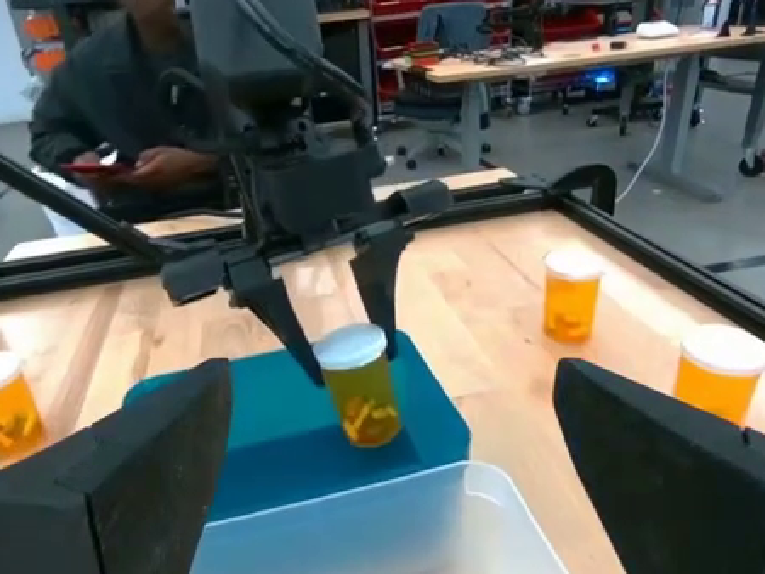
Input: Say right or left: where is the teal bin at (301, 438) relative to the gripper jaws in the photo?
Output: left
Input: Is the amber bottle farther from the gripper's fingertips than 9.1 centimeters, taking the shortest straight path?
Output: Yes.
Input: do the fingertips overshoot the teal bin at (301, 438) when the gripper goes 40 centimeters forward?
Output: Yes.
